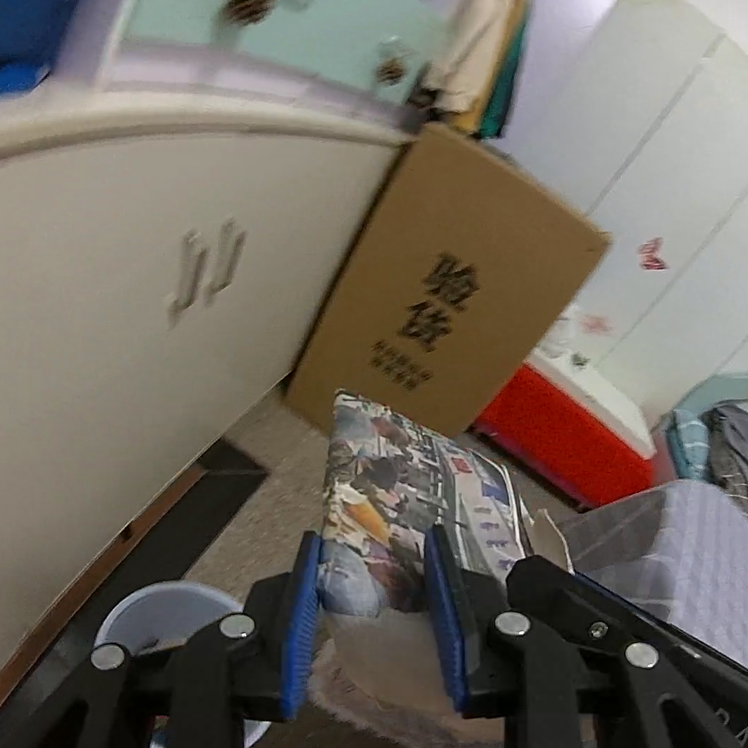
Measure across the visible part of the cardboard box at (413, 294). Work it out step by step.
Real size ≈ 44.5 cm
Endpoints: (353, 252), (517, 367)
Apparent size = √((517 - 353)² + (367 - 252)²) = 200 px
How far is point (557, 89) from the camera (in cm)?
100.7
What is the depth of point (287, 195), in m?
0.531
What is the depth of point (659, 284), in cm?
125.8
